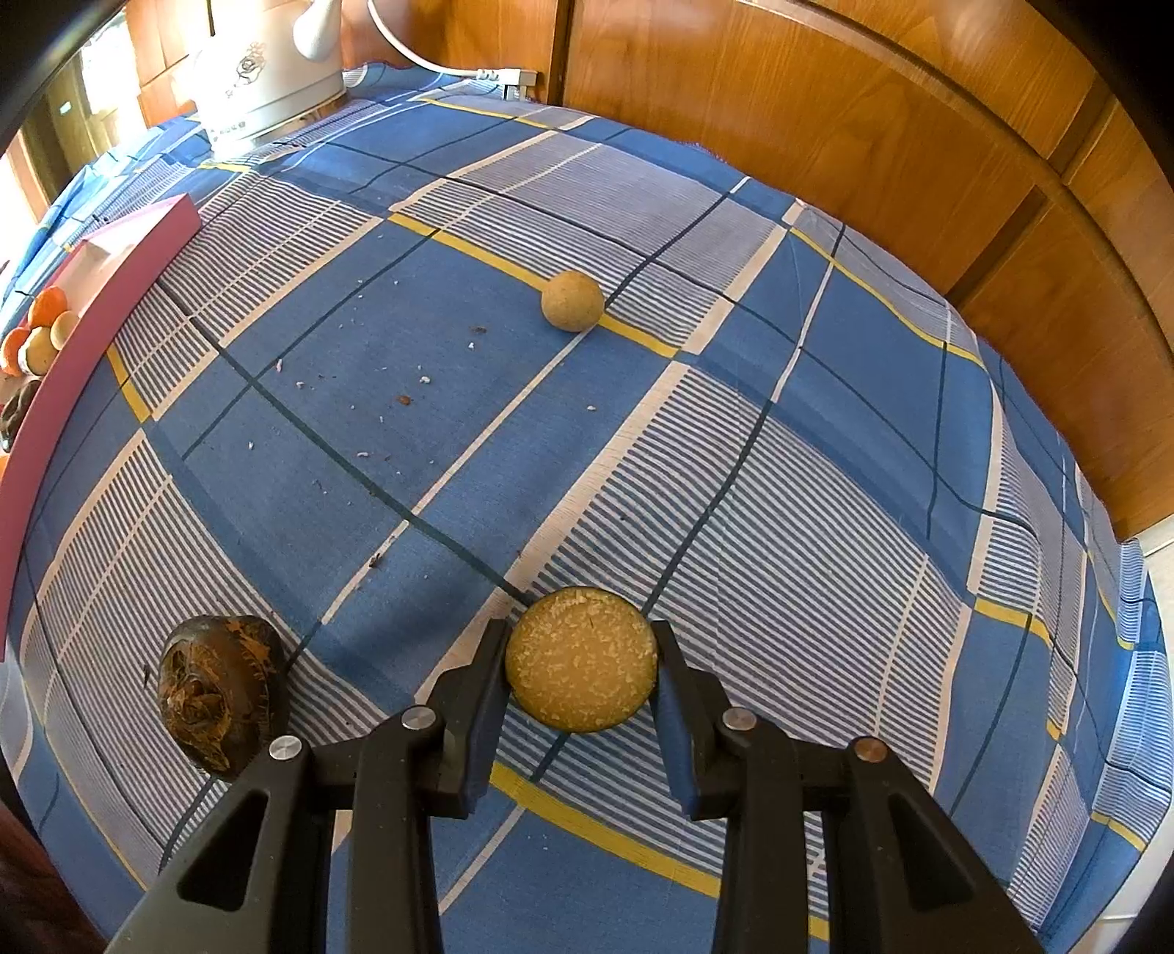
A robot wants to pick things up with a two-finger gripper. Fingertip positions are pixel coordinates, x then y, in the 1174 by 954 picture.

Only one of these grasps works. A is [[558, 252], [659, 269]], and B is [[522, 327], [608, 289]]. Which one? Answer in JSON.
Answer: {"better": "B", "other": "misses"}

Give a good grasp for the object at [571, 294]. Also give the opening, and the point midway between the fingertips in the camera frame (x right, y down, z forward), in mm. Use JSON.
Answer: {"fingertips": [[514, 301], [628, 317]], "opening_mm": 45, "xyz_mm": [-2, -80, 163]}

